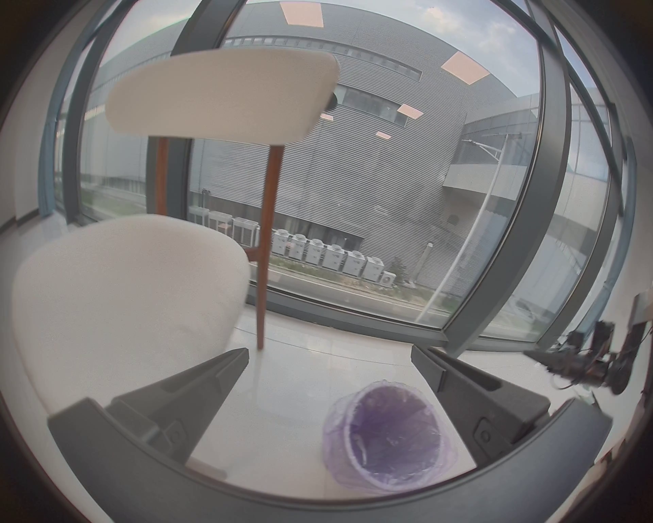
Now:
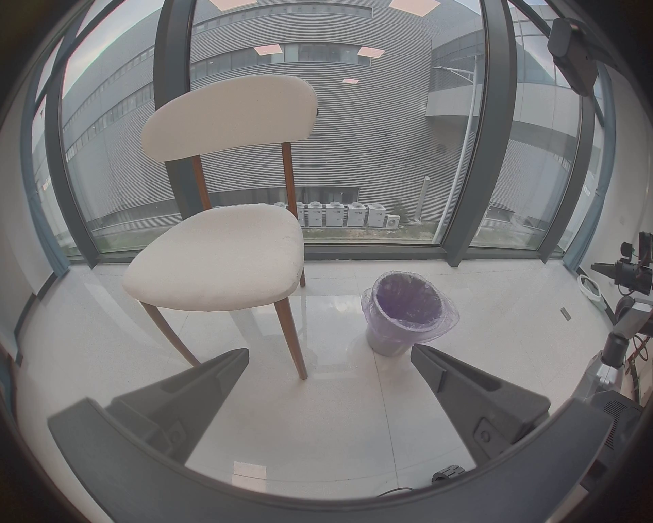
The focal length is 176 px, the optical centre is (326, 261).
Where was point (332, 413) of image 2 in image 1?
out of view
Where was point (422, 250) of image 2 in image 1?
[420, 332]
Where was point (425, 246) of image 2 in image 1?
[425, 328]
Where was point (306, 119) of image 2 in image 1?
[311, 103]
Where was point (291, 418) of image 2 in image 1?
out of view
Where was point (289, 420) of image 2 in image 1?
out of view
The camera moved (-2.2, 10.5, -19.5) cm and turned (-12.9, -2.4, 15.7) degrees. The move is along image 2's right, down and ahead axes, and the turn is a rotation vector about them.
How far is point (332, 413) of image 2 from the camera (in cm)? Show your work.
In image 1: out of view, so can't triangulate
Depth by eye ≈ 42.1 cm
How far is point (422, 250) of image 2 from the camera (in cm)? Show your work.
In image 1: (420, 332)
Lens distortion: too large to triangulate
Depth by eye ≈ 99.3 cm
